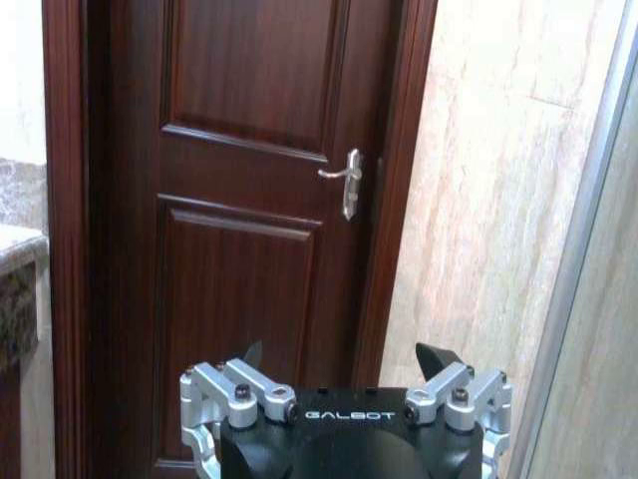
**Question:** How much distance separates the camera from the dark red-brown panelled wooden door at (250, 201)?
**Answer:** Approximately 84.1 centimeters

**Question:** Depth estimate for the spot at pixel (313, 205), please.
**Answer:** Approximately 86.3 centimeters

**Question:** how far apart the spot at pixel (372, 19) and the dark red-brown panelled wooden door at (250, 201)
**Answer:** Approximately 45.7 centimeters

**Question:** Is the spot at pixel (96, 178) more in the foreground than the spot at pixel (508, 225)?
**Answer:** Yes

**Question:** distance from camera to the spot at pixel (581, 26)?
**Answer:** Approximately 76.5 centimeters

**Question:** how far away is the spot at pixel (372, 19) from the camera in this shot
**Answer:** Approximately 80.1 centimeters

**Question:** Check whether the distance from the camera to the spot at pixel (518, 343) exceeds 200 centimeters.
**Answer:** No

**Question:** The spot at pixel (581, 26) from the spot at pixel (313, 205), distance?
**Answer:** Approximately 71.7 centimeters

